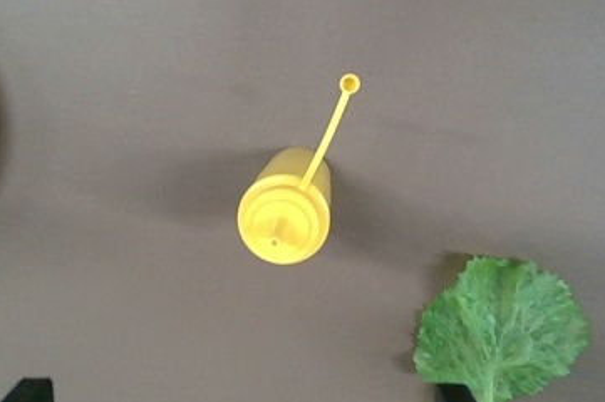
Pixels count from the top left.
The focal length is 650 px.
**Question:** In the camera's view, which way would the green lettuce leaf need to slide to line up with the yellow squeeze bottle @ 282,218: left or right?
**Answer:** left

**Question:** Horizontally in the camera view, the space between the yellow squeeze bottle @ 282,218 and the green lettuce leaf lies on which side of the green lettuce leaf, left or right?
**Answer:** left

**Question:** If a level laser beam moves upward across the image from its bottom, which of the yellow squeeze bottle @ 282,218 or the green lettuce leaf does it cross first?
**Answer:** the green lettuce leaf

